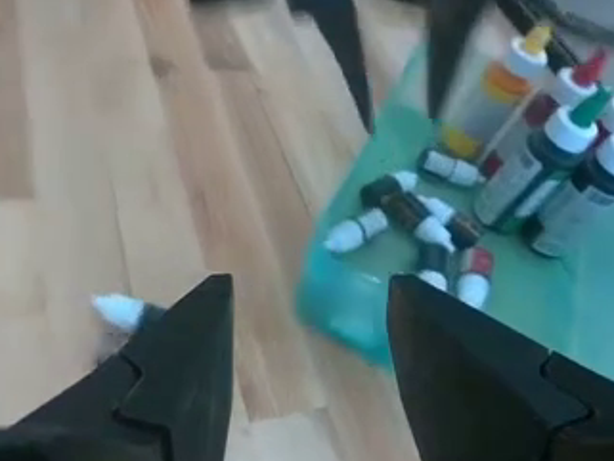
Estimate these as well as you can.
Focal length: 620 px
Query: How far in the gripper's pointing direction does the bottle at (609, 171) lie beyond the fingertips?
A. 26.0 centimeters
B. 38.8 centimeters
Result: A. 26.0 centimeters
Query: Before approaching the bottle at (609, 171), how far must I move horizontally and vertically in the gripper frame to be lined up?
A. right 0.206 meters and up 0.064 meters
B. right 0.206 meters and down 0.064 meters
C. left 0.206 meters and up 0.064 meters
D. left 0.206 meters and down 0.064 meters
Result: B. right 0.206 meters and down 0.064 meters
